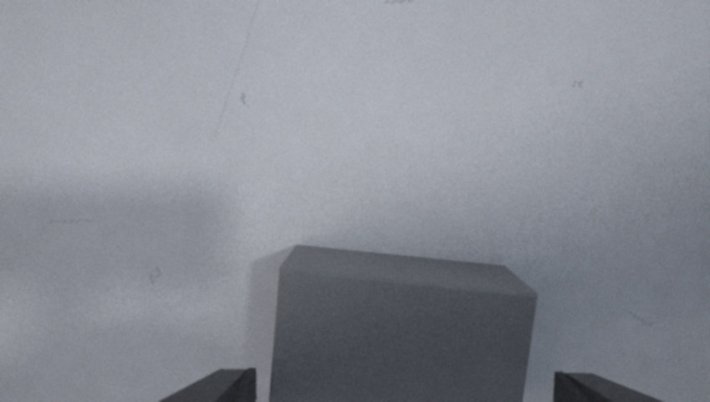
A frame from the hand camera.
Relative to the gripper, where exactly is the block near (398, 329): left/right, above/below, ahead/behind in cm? 0.1 centimetres to the left, 1.4 centimetres up and 0.2 centimetres back
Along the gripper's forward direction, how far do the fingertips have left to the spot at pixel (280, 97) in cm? 2.6 centimetres
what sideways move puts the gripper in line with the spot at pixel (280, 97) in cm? 3.3 centimetres to the left
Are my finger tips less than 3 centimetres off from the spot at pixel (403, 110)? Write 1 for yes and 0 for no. 0
